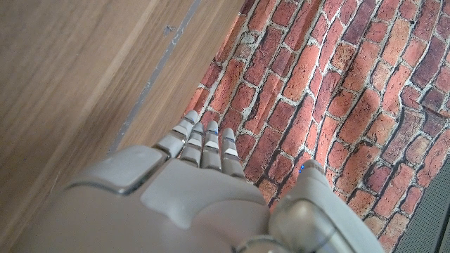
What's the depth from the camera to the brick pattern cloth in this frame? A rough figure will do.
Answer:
21 in
